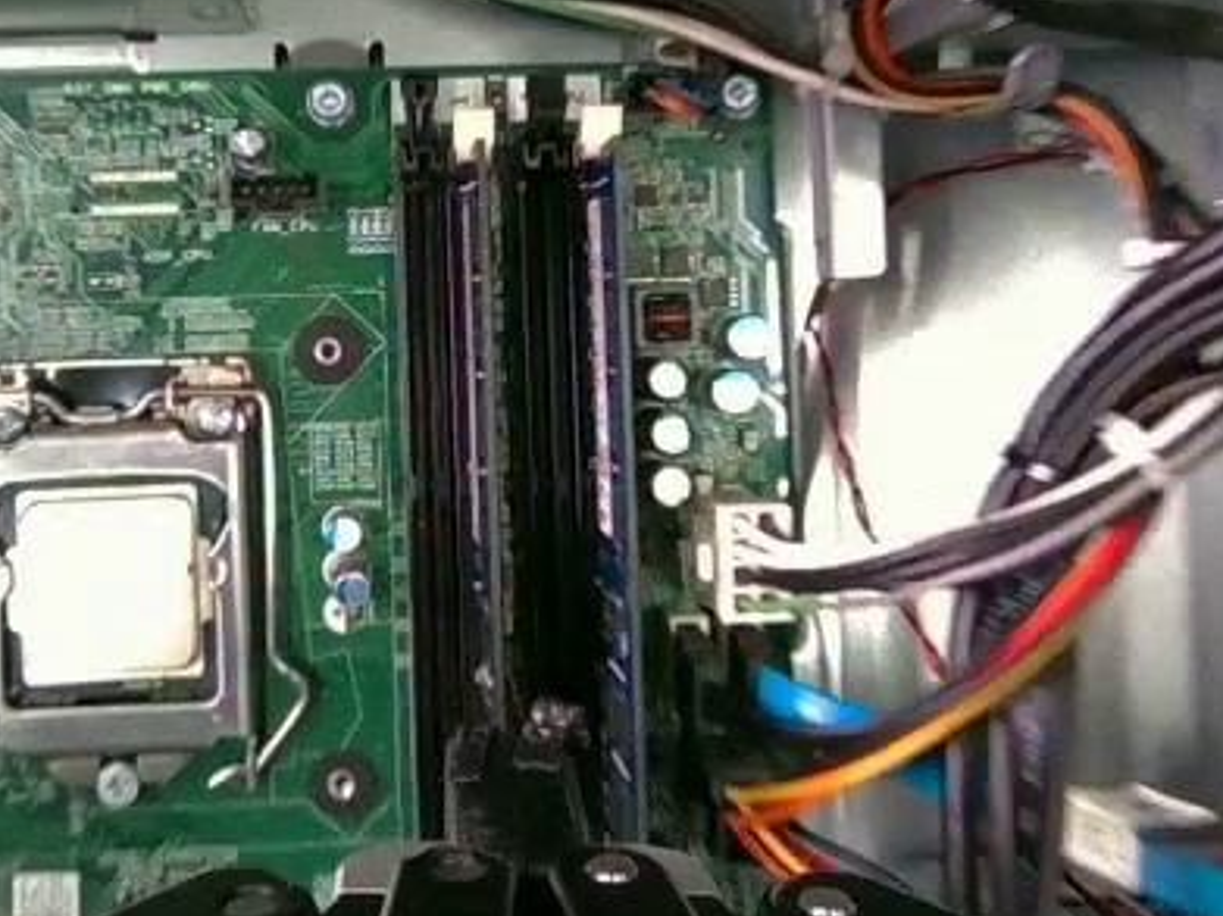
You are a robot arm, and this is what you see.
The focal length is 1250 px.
the silver square processor at x=107, y=608 width, estimated: 0.03 m.
sensor-to-silver square processor at x=107, y=608 distance: 0.21 m.
